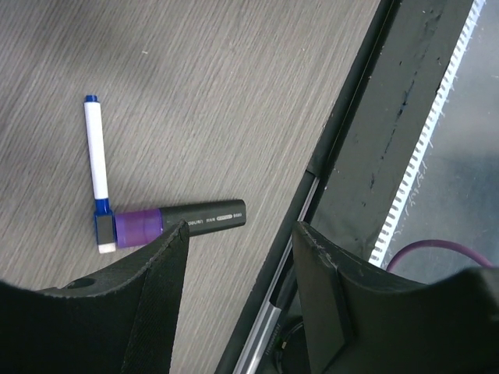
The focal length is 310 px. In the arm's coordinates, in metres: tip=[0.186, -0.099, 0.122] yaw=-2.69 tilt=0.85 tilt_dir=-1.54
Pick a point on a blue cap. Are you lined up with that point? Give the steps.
Blue cap: at (90, 97)
Going straight down, the gripper lands at: (185, 195)
Offset right in the image ≈ -0.067 m
Offset up in the image ≈ 0.071 m
Image right, in the arm's axes = (cos(yaw), sin(yaw)) = (cos(-2.69), sin(-2.69)) = (-0.900, -0.436)
Image up, in the arm's axes = (-sin(yaw), cos(yaw)) = (0.436, -0.900)
Move = offset right × image right + offset up × image up = -0.067 × (-0.900, -0.436) + 0.071 × (0.436, -0.900) = (0.091, -0.035) m
Target = tip + move = (0.186, -0.099) + (0.091, -0.035) = (0.277, -0.134) m
Distance to move = √(0.091² + (-0.035)²) = 0.097 m
Lined up (within 0.02 m)? 0.097 ≥ 0.02, so no
